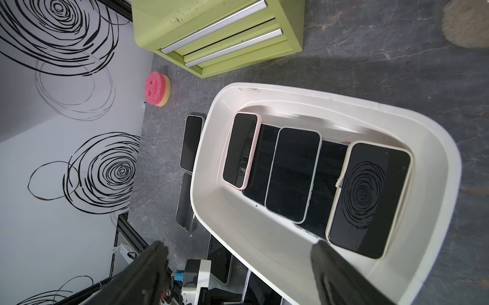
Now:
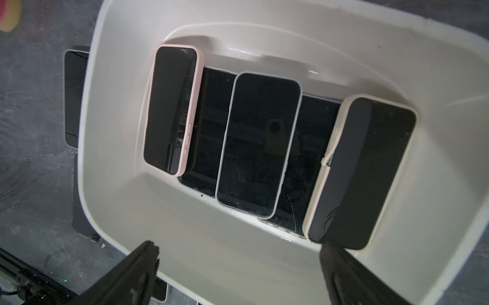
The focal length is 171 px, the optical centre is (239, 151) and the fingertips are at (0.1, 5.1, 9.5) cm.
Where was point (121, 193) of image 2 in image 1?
[208, 197]
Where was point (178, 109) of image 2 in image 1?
[243, 146]
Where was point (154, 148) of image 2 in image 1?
[229, 170]
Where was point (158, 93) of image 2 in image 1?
[234, 138]
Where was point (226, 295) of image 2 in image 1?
[269, 272]
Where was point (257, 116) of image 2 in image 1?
[292, 153]
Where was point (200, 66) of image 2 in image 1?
[259, 124]
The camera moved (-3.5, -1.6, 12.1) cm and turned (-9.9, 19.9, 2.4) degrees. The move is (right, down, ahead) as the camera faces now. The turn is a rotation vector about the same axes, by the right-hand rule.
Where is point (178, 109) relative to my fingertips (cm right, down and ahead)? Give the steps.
Match in image 1: (243, 146)
Lens distortion: small
Corrected for the turn = (243, 146) rotated by (9.9, -19.9, -2.4) degrees = (180, 116)
Disparity in y = 116 - 109 = 7 px, too small to triangulate
Depth ≈ 21.3 cm
Right of the camera ≈ -7.6 cm
Down from the camera ≈ -4.9 cm
Offset = (right, down, depth) - fingertips = (-7.6, -4.9, 21.3) - (0.1, 5.1, 9.5) = (-7.7, -10.0, 11.8) cm
Between the fingers? no
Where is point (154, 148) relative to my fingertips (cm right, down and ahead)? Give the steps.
Match in image 1: (229, 170)
Lens distortion: small
Corrected for the turn = (229, 170) rotated by (9.9, -19.9, -2.4) degrees = (166, 142)
Disparity in x = 166 - 154 = 12 px
Pixels from centre = 166 - 239 = -73 px
Depth = (focal length × move right - pixels from centre × move ahead) / disparity = (171 × (-3.5) - (-73) × 12.1) / 12 = (-598.5 - (-883.3)) / 12 = 284.8 / 12 = 23.7 cm
Right of the camera = (x - centre x) × depth / focal length = (154 - 239) × 23.7 / 171 = -11.8 cm
Down from the camera = (y - centre y) × depth / focal length = (148 - 151) × 23.7 / 171 = -0.4 cm
Offset = (right, down, depth) - fingertips = (-11.8, -0.4, 23.7) - (0.1, 5.1, 9.5) = (-11.9, -5.5, 14.2) cm
Between the fingers? no
